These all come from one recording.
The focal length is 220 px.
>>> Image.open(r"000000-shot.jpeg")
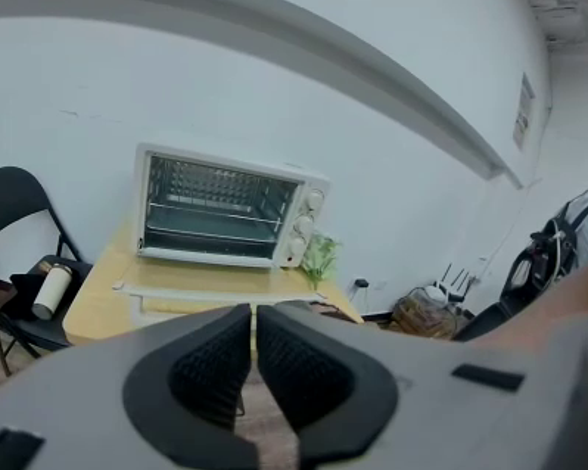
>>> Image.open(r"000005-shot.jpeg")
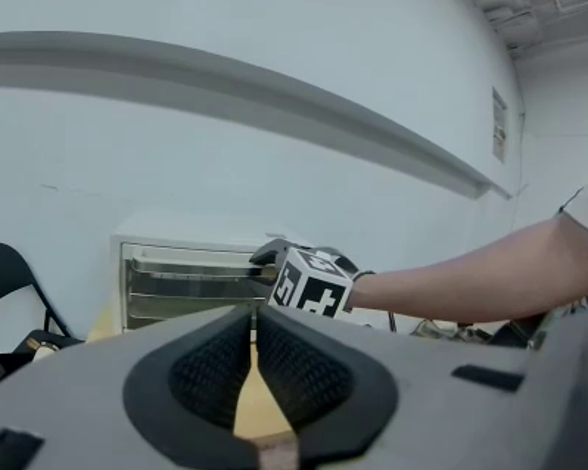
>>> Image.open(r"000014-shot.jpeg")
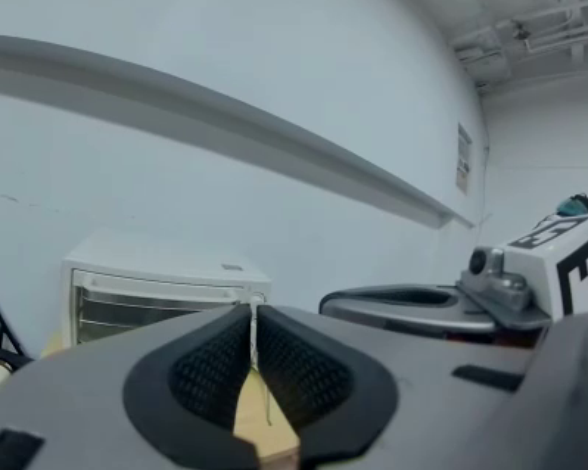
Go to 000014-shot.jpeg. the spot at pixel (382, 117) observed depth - 1.003m
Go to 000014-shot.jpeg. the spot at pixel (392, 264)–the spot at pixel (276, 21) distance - 1.549m
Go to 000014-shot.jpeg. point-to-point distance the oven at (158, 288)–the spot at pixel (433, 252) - 2.152m
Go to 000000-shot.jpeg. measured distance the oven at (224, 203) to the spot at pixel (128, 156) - 0.411m
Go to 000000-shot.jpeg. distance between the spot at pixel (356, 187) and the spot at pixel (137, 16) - 1.162m
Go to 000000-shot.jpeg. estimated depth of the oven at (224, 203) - 0.668m
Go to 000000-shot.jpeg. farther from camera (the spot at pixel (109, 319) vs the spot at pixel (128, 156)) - The spot at pixel (128, 156)
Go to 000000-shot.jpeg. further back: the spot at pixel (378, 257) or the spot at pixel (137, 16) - The spot at pixel (378, 257)
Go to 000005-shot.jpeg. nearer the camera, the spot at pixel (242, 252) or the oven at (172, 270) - The oven at (172, 270)
